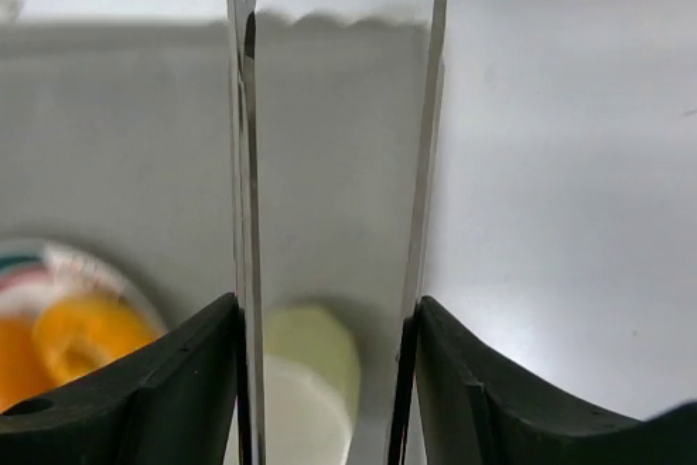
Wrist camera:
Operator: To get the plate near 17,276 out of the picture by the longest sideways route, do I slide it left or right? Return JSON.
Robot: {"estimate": "right"}
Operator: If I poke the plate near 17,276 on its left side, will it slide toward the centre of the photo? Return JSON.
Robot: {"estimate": "yes"}
